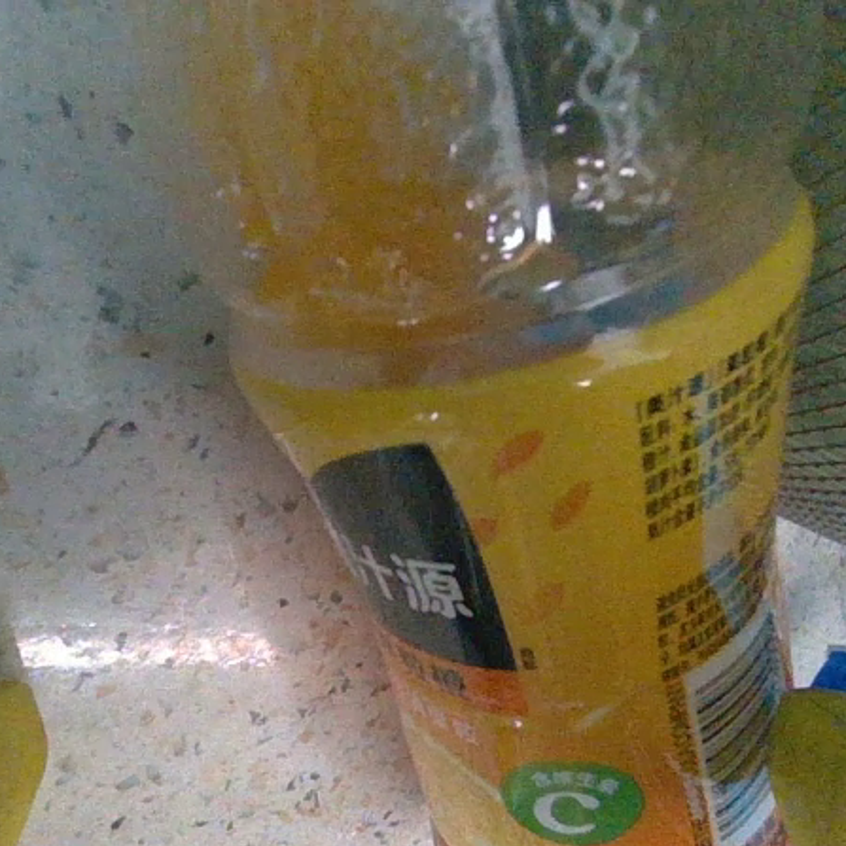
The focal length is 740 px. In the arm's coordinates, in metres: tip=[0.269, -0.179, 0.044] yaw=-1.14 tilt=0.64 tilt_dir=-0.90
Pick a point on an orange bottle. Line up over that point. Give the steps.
Orange bottle: pixel (544, 570)
Going straight down, the gripper lands at: (401, 723)
Gap right in the picture ~ 0.002 m
Gap up in the picture ~ 0.029 m
Picture right, in the arm's axes = (cos(yaw), sin(yaw)) = (cos(-1.14), sin(-1.14)) = (0.418, -0.909)
Picture up, in the arm's axes = (-sin(yaw), cos(yaw)) = (0.909, 0.418)
Move = gap right * picture right + gap up * picture up = 0.002 * (0.418, -0.909) + 0.029 * (0.909, 0.418) = (0.027, 0.010) m
New position = tip + move = (0.269, -0.179) + (0.027, 0.010) = (0.296, -0.169) m
Length of the move = sqrt(0.027**2 + 0.010**2) = 0.029 m
Lined up before moving (within 0.02 m)? 0.029 >= 0.02, so no
